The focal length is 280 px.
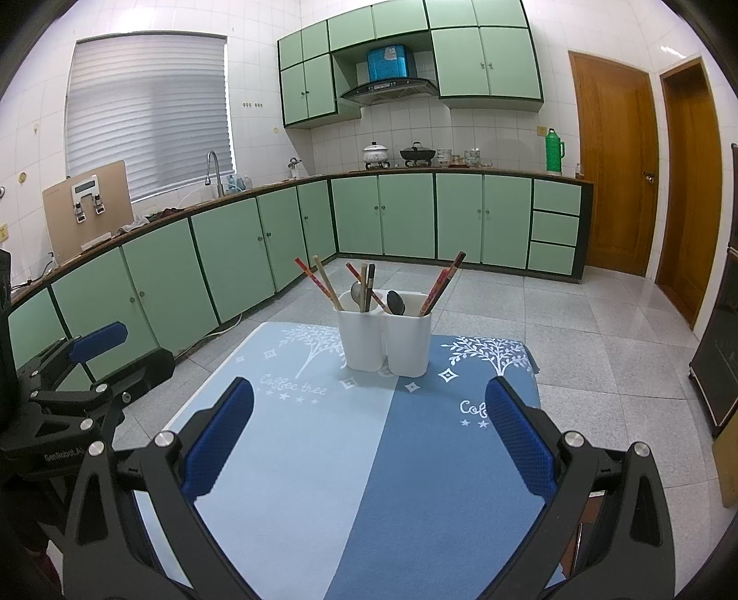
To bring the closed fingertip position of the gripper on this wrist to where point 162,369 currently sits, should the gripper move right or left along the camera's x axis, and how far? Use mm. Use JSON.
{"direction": "left", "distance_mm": 111}

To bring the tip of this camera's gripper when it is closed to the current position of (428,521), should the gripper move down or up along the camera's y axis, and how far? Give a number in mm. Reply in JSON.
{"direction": "down", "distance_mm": 205}

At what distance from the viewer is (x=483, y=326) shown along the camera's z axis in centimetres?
144.1

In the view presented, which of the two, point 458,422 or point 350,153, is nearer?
point 458,422

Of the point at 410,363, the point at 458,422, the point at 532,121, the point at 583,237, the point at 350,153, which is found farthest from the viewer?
the point at 350,153

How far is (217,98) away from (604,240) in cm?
359.9

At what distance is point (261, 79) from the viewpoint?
75.25 inches

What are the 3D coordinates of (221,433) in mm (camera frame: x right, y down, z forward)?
(-48, 42, 75)

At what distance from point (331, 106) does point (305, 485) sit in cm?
265.3

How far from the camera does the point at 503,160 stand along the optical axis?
2.055 m

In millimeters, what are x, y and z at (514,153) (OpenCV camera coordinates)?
(1254, -1294, 1978)

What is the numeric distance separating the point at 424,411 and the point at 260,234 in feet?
5.465

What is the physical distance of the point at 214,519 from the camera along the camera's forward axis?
0.761 feet

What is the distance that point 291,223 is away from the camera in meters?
1.979

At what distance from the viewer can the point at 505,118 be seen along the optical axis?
1859mm

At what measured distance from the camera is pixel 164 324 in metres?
1.221

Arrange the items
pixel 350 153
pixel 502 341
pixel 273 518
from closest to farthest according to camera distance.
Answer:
pixel 273 518 < pixel 502 341 < pixel 350 153

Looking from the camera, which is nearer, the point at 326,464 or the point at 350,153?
the point at 326,464

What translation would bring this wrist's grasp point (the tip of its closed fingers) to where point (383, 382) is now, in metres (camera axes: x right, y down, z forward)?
(0.021, 0.096, 0.322)

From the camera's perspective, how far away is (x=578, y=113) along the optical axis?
4.906 ft

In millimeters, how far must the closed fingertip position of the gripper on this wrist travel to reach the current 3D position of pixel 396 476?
246

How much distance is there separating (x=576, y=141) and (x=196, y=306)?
3.105 meters

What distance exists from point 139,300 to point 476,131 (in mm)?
2747

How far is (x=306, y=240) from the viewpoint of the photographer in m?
2.189

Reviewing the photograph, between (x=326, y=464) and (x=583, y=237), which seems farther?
(x=583, y=237)

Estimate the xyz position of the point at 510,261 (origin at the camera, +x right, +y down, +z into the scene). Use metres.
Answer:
(1.069, -0.312, 1.950)

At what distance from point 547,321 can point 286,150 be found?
105.93 inches
